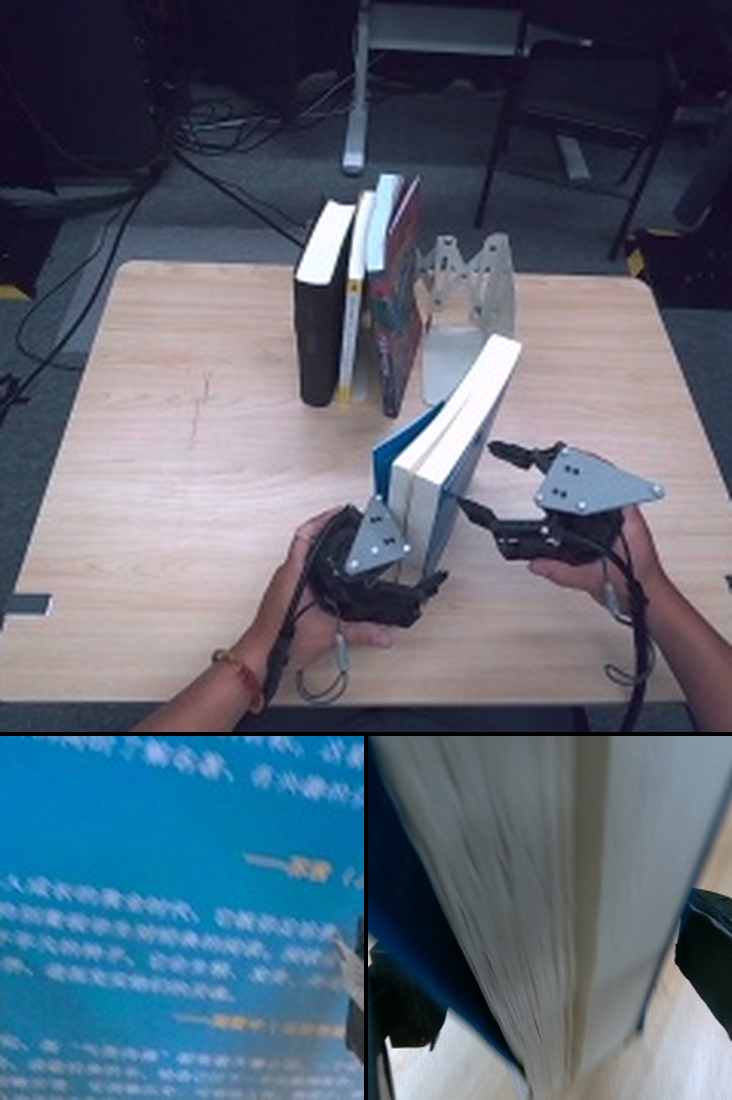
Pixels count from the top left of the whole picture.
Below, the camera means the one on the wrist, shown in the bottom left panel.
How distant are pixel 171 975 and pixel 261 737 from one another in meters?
0.049

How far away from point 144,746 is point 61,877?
0.025m

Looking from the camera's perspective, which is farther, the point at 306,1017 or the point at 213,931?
the point at 306,1017

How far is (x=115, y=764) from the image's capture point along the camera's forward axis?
0.093 metres

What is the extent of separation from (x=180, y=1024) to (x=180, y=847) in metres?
0.043

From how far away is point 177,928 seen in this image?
0.116m

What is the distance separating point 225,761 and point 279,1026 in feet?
0.213

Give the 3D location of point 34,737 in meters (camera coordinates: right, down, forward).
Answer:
(-0.020, -0.025, 0.087)

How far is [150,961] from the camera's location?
0.120 metres

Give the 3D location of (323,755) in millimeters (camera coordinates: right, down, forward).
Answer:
(21, -24, 99)

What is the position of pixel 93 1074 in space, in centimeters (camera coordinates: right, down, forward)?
(-1.9, 3.4, 13.8)

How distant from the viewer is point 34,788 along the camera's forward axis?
0.092 metres

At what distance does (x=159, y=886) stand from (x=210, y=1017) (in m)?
0.037

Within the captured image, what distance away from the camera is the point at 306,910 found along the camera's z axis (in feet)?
0.372

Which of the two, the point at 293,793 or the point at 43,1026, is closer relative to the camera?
the point at 293,793

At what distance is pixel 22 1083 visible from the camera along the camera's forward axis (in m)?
0.135

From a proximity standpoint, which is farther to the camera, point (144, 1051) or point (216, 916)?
point (144, 1051)

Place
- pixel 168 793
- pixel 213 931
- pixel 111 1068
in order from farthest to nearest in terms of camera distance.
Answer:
pixel 111 1068, pixel 213 931, pixel 168 793

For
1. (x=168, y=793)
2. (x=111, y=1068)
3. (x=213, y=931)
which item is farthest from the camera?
(x=111, y=1068)

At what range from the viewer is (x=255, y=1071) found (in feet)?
0.489

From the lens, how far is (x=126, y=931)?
0.114m

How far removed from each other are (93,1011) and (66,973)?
0.039 feet

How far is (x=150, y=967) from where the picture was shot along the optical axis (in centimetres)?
12.1
